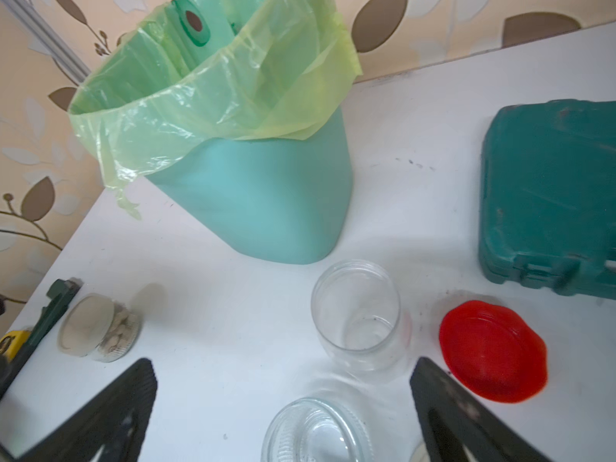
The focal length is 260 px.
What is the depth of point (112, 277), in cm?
51.4
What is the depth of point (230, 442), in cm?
28.1
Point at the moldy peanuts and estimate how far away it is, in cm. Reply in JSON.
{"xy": [119, 332], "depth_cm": 38.8}
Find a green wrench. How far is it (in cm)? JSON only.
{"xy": [39, 332], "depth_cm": 49.2}
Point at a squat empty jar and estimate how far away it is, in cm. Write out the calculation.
Position in the image: (315, 432)
Opposite edges: (266, 429), (367, 429)
Span in the image = 367 - 266 = 101 px
Real span ≈ 10.2 cm
Distance = focal length × real span / span in the image = 260 × 10.2 / 101 = 26.3 cm
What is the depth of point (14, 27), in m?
0.615
